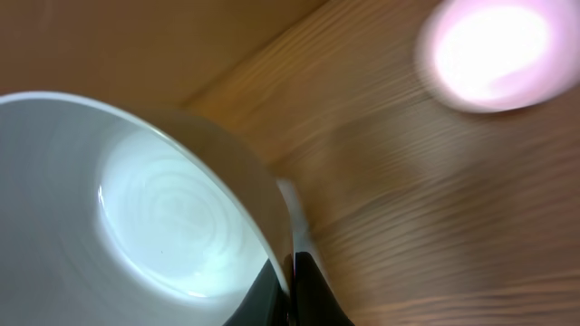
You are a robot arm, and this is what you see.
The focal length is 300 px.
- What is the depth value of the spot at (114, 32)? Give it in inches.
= 12.1
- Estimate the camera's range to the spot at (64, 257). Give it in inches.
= 4.7
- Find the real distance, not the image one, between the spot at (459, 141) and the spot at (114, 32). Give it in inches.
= 15.0
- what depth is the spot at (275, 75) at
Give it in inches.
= 16.3
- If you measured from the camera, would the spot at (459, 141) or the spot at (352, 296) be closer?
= spot at (459, 141)
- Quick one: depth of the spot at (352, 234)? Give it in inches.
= 14.2
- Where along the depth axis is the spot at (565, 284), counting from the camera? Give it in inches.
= 10.6
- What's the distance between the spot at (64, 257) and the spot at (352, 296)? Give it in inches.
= 12.7
